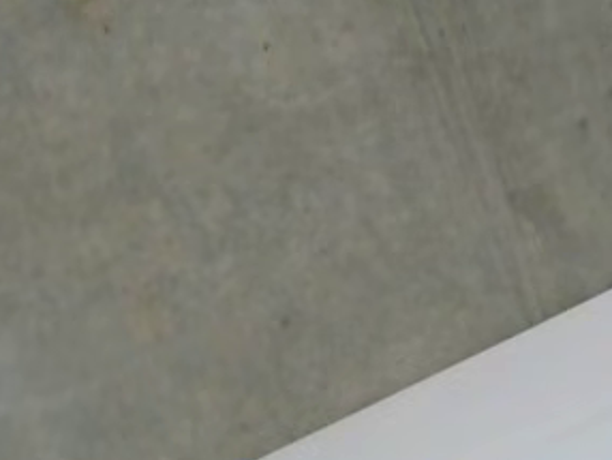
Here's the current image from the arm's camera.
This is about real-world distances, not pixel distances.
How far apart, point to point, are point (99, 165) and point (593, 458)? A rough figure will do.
42 centimetres
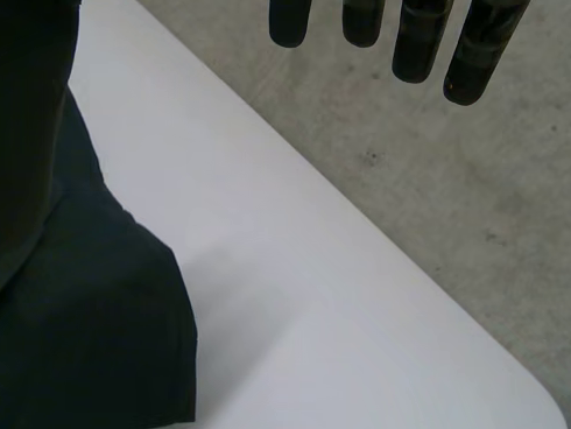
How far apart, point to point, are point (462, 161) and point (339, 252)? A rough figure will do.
23 centimetres
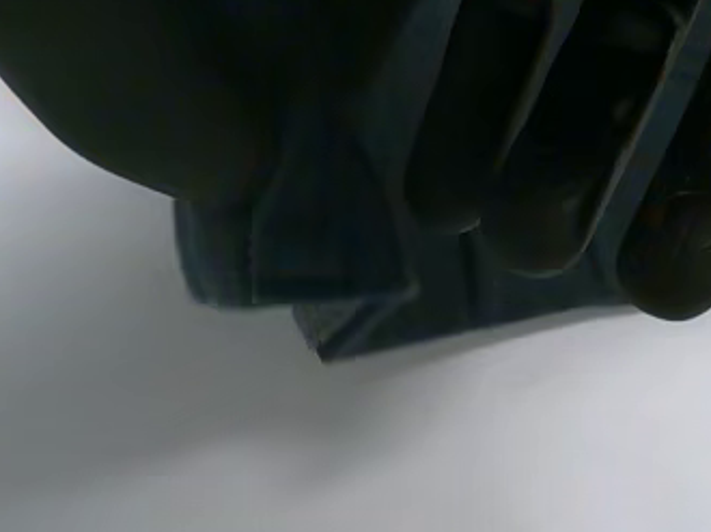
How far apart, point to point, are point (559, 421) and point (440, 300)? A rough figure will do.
6 centimetres
